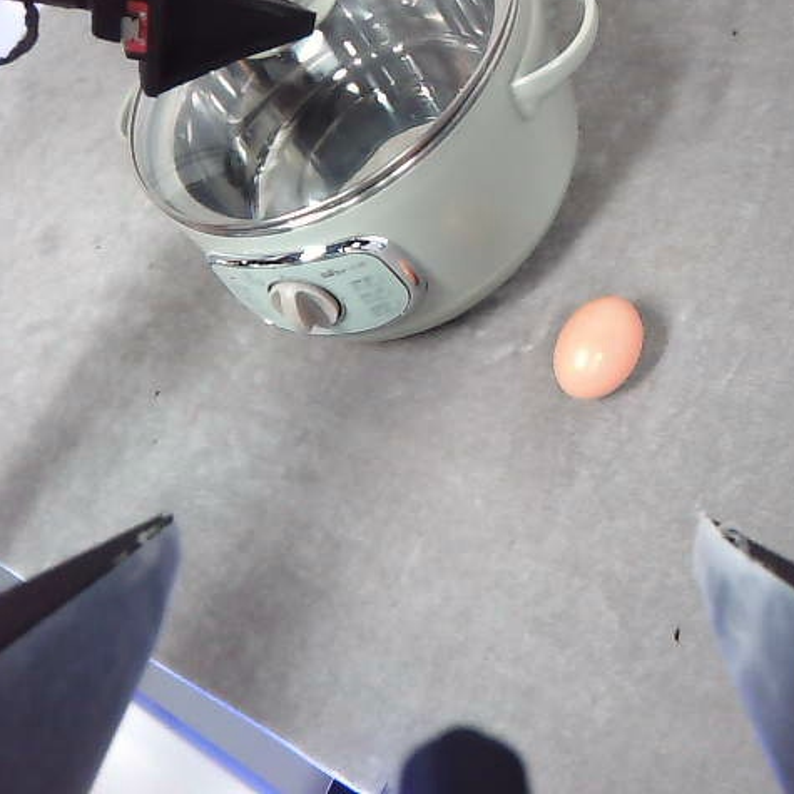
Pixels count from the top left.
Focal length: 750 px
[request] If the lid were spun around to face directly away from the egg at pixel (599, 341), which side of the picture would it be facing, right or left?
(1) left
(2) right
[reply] 1
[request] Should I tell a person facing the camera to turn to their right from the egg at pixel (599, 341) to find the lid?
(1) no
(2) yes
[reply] 2
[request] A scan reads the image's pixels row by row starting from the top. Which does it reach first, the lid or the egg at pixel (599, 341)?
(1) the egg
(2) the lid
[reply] 2
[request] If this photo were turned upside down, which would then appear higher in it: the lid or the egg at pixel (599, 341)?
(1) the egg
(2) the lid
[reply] 1
